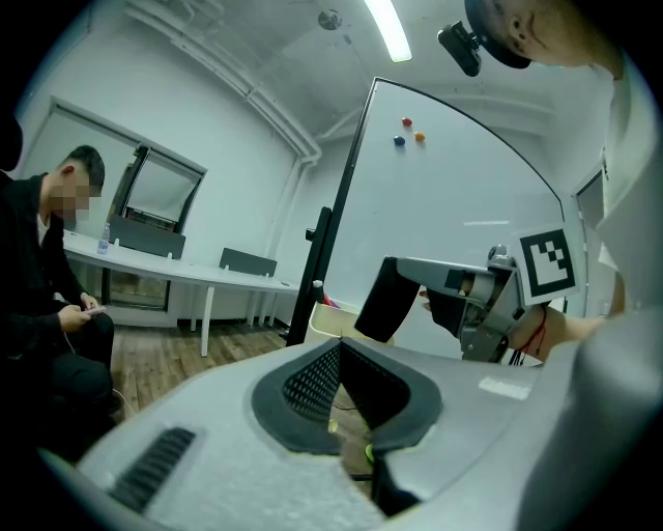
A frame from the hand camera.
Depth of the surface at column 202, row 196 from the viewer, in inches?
53.1
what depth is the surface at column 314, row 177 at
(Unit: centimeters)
234.5
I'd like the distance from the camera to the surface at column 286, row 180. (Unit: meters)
2.233
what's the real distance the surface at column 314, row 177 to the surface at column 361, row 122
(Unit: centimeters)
231.8
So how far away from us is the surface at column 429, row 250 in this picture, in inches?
11.5
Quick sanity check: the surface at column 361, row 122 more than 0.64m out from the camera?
no
